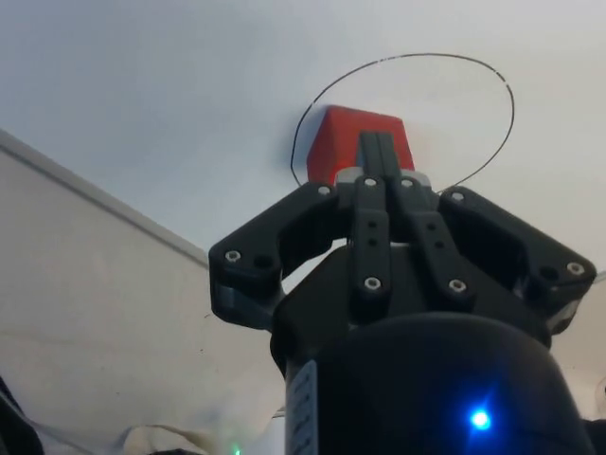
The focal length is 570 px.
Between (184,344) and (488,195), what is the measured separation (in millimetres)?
352

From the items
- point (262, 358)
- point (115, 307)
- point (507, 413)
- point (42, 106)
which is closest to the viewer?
point (507, 413)

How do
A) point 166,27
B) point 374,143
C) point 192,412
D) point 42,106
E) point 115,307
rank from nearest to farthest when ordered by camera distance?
point 374,143
point 166,27
point 42,106
point 115,307
point 192,412

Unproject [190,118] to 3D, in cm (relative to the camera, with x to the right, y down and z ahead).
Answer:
(-7.1, -7.4, 35.8)

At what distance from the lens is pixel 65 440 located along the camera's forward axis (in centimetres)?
81.7

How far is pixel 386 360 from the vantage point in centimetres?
11.1

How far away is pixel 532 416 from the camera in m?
0.10

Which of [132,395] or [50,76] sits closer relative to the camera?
[50,76]

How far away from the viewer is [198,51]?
32.0cm

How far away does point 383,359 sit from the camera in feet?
0.36

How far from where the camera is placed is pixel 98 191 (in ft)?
1.34

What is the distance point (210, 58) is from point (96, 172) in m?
0.12

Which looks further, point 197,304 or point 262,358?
point 262,358

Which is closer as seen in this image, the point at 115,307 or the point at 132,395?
the point at 115,307

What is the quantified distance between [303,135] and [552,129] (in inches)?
6.55

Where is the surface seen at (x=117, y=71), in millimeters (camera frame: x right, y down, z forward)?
(-105, -94, 327)

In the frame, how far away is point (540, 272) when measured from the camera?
153 mm

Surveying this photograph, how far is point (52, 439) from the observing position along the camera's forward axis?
31.86 inches

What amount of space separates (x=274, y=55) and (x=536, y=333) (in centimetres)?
24.1

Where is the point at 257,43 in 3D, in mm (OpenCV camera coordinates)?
(-26, -107, 318)

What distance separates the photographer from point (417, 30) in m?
0.32

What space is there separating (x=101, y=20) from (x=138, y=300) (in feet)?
0.96
